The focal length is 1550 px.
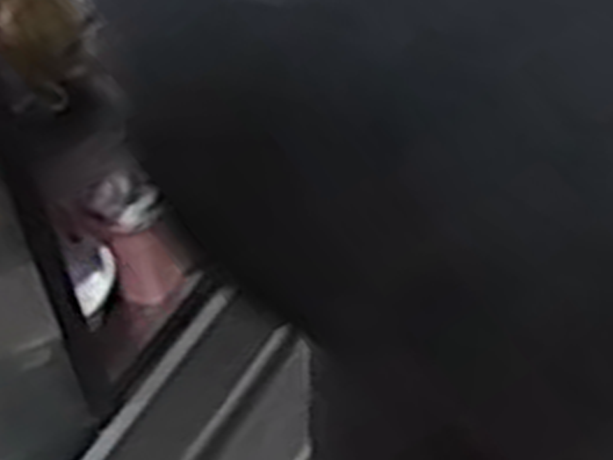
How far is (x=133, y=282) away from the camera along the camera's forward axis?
1.794 m

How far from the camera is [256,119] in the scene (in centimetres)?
22.5

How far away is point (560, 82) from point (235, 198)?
6.0 centimetres

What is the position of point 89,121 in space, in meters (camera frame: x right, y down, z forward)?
(-0.243, -0.123, 1.794)

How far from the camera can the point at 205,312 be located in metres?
1.685

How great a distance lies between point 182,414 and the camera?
161.2 cm

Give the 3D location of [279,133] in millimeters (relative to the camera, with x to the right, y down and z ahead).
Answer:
(-4, -14, 223)

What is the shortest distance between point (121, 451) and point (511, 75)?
1.481m

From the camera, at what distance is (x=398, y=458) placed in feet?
0.734

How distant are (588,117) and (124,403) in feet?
5.048

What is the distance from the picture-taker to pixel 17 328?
170.8 cm

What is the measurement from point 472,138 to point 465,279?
0.019m

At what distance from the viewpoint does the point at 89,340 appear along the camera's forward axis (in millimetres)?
1780

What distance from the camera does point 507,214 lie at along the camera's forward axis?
197 millimetres

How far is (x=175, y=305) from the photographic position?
1.741 m

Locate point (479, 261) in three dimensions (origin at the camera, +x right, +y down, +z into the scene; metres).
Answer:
(0.023, 0.004, 0.203)
